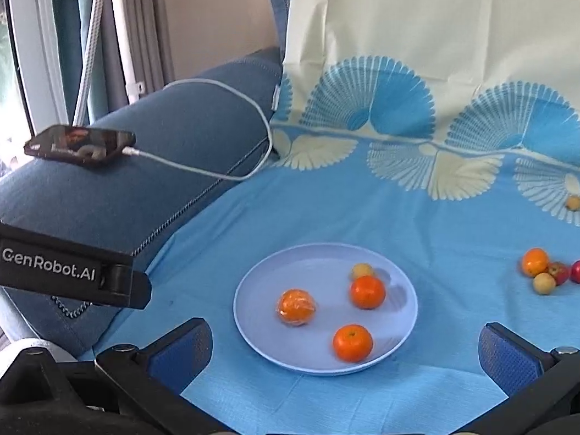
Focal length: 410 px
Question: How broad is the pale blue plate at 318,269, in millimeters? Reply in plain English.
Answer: In reality, the pale blue plate at 318,269 is 193 millimeters wide.

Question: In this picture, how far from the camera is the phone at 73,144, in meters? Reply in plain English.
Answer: The z-distance from the camera to the phone at 73,144 is 0.423 meters.

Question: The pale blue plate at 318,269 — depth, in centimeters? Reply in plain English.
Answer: The pale blue plate at 318,269 appears at a camera distance of 49.4 centimeters.

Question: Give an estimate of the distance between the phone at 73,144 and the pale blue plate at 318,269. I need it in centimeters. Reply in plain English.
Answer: The distance from the phone at 73,144 to the pale blue plate at 318,269 is 34.7 centimeters.

